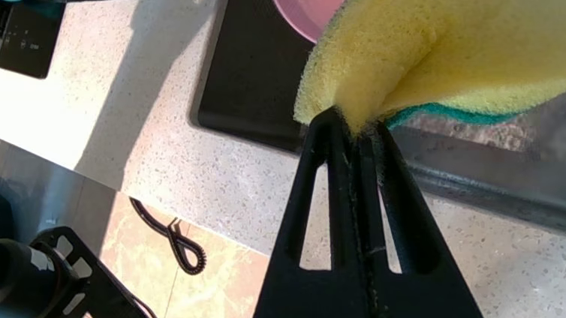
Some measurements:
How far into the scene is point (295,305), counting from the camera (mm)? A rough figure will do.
The distance from the camera to point (295,305) is 76 mm.

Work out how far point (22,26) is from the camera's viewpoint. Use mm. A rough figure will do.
Point (22,26) is at a depth of 748 mm.

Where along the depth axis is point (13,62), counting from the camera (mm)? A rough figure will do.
From the lens, point (13,62) is about 751 mm away.

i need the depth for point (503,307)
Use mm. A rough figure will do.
The distance between the camera and point (503,307) comes out to 352 mm.

